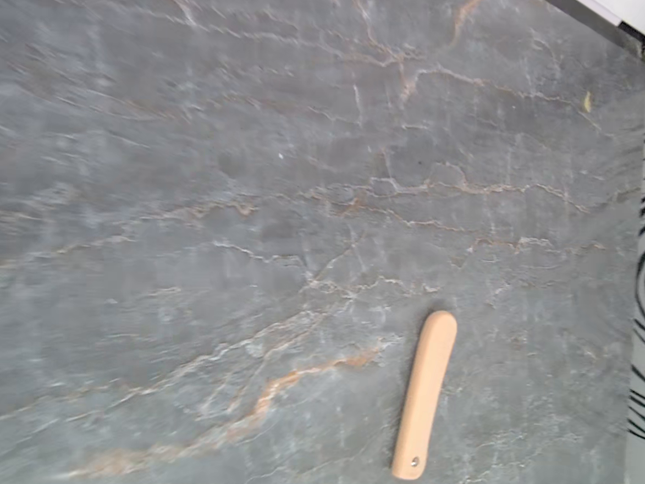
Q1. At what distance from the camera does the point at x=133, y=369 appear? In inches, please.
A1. ~6.8 inches

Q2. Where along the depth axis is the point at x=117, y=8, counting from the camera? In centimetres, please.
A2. ~18.4 centimetres

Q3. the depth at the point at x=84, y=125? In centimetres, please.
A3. ~17.4 centimetres

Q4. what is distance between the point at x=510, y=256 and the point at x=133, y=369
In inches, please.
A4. ~10.3 inches

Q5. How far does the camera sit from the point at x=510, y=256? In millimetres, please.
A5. ~285 millimetres

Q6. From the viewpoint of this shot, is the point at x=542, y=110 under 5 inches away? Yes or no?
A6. no

